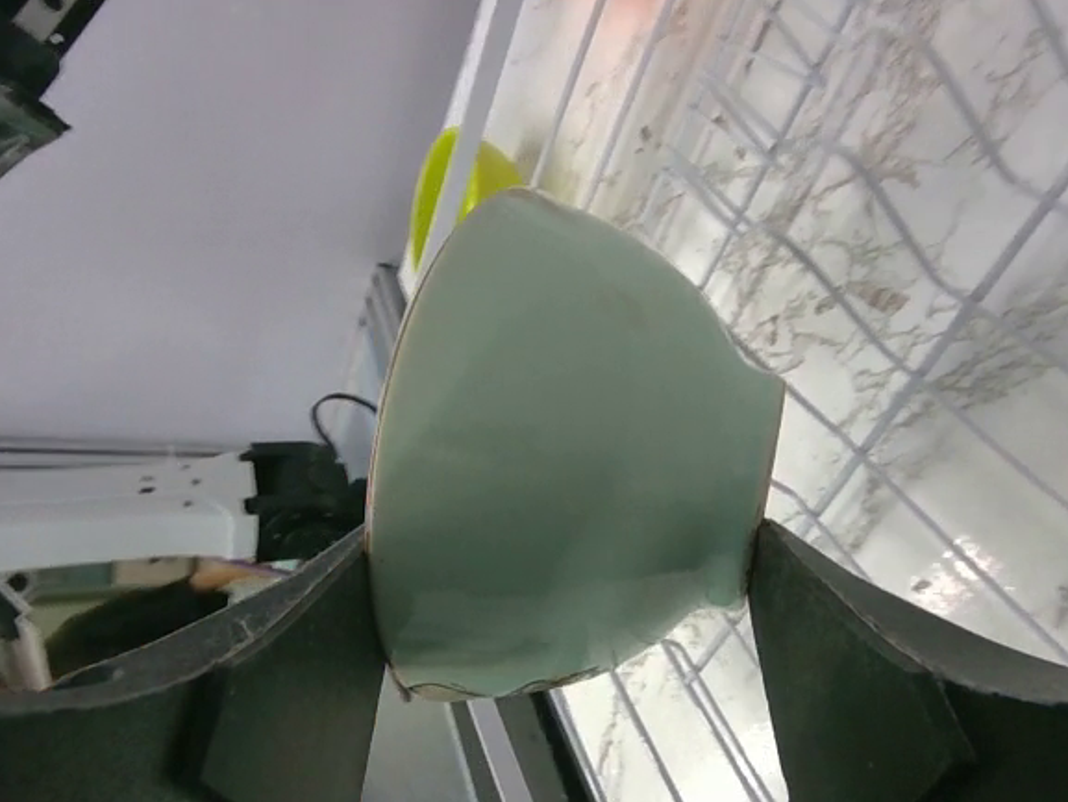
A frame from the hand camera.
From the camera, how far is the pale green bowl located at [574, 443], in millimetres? Around 127 millimetres.
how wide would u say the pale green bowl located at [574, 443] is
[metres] Around 0.073 metres.
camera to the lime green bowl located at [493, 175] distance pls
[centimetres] Around 45.4 centimetres.
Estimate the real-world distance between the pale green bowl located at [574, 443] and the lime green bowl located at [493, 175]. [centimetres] Around 37.1 centimetres.
